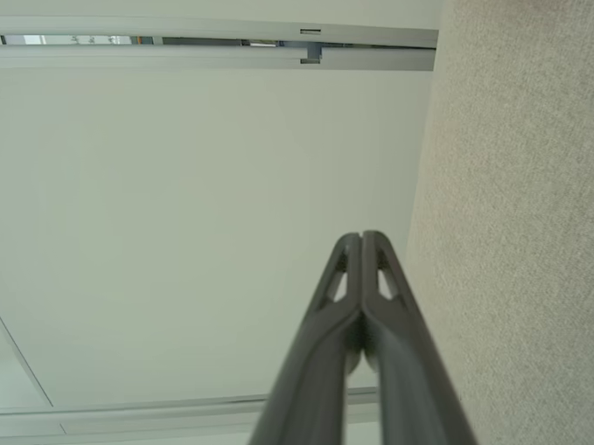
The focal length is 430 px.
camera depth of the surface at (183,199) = 0.90m
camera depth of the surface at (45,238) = 0.94m
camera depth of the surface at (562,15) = 0.19m
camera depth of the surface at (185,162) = 0.86m
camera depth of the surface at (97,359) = 1.15m
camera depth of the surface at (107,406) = 1.25m
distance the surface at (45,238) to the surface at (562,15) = 1.00m
